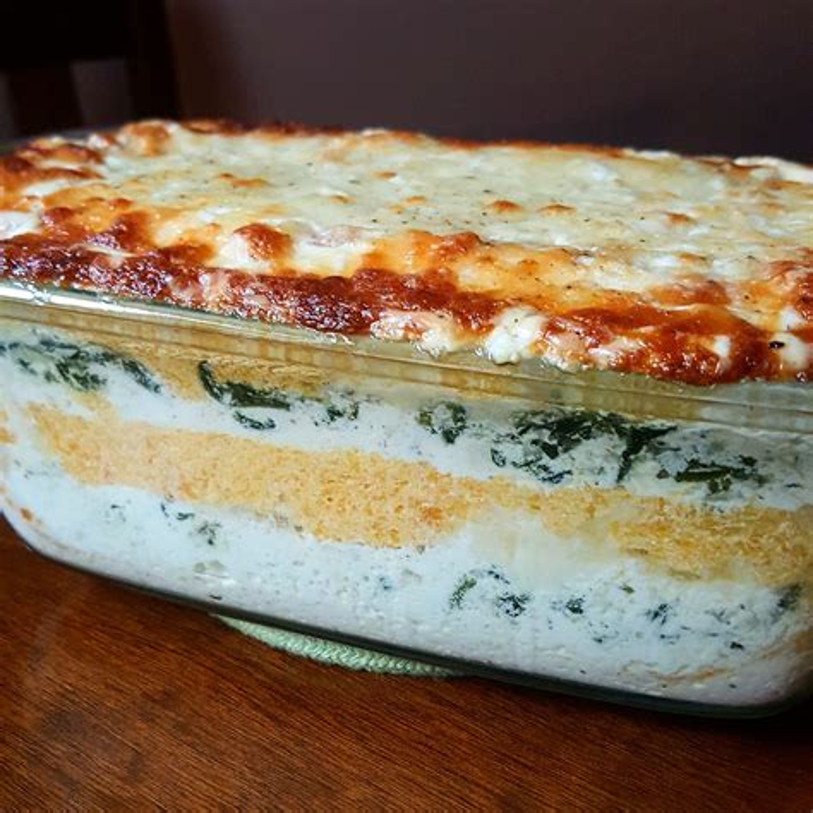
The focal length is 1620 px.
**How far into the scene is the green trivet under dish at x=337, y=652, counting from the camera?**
around 43.0 cm

